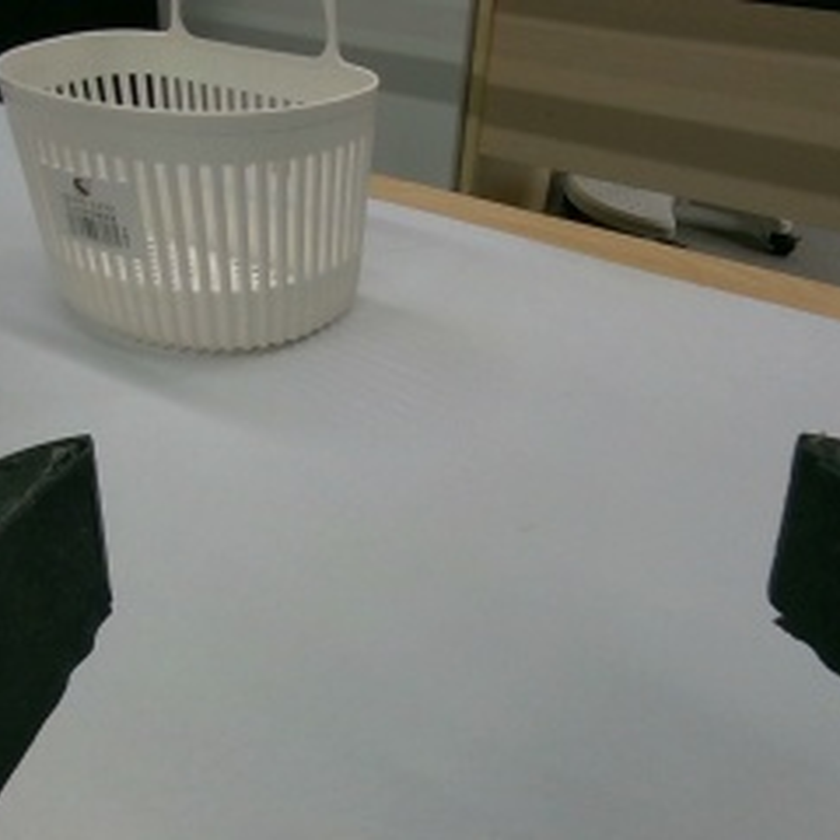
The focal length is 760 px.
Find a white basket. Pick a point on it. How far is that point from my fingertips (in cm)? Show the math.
Where the fingertips would meet: pixel (432, 477), depth ≈ 11.2 cm
White basket: pixel (190, 138), depth ≈ 26.2 cm
Forward = object depth − fingertip depth = 26.2 − 11.2 = 15.0 cm
Right of the fingertips ≈ -7.1 cm
Down from the fingertips ≈ -10.6 cm
Total distance = √(forward² + right² + down²) = √(15.0² + (-7.1)² + (-10.6)²) = 19.7 cm
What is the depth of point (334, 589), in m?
0.223
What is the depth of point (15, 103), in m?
0.283
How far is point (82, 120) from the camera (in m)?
0.266
